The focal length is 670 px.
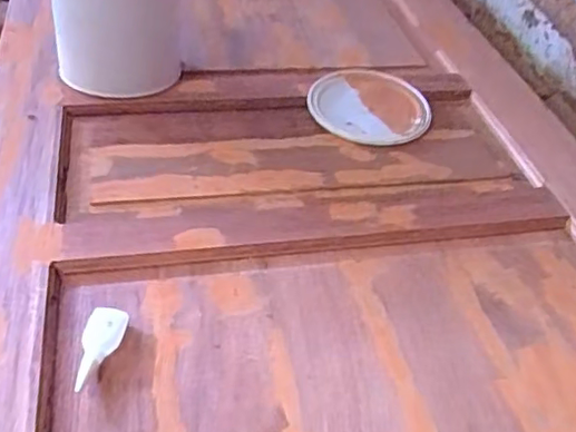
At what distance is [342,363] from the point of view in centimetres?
64.6

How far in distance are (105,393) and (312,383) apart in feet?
0.619

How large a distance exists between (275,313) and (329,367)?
84 mm

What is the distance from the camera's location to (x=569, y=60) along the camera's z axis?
1.215m

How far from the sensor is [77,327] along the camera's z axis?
647mm

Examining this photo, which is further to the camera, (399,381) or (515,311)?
(515,311)

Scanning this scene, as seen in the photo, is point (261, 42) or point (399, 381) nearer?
point (399, 381)

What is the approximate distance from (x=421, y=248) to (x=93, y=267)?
370 millimetres

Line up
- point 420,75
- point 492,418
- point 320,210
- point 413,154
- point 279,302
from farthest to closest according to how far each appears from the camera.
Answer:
point 420,75, point 413,154, point 320,210, point 279,302, point 492,418

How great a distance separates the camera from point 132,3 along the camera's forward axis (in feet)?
3.008

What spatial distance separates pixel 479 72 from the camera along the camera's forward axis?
3.990 feet

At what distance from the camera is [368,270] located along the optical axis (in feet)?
2.427

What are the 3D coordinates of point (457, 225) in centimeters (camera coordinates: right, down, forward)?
(20.9, 1.2, 81.9)

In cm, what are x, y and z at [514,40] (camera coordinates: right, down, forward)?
(48.4, -37.5, 141.6)

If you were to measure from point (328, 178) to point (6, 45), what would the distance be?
0.594 m

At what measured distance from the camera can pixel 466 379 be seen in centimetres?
63.6

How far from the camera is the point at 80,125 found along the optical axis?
938 mm

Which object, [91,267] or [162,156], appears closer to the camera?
[91,267]

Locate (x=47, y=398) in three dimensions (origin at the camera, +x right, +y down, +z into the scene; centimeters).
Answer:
(-21.1, 16.0, 58.7)

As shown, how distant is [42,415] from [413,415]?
32.6 cm

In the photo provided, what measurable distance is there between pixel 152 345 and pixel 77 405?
0.090m

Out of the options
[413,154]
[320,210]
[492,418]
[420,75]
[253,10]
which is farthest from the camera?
[253,10]

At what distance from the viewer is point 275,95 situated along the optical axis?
1019mm
